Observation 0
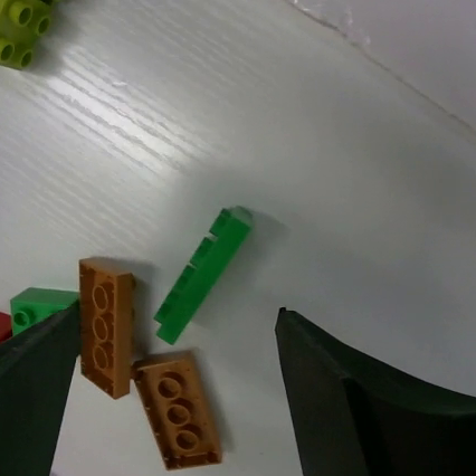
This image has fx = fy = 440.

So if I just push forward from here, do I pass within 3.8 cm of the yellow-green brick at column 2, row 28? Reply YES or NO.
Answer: NO.
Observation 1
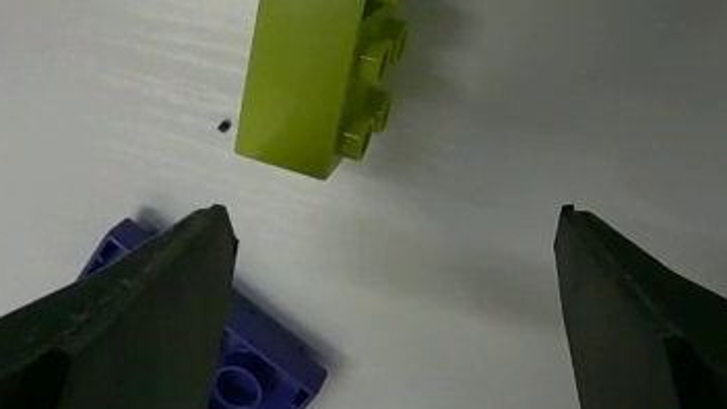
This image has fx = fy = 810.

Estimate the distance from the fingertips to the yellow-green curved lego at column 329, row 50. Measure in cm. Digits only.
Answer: 3.5
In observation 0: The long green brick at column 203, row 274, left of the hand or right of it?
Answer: right
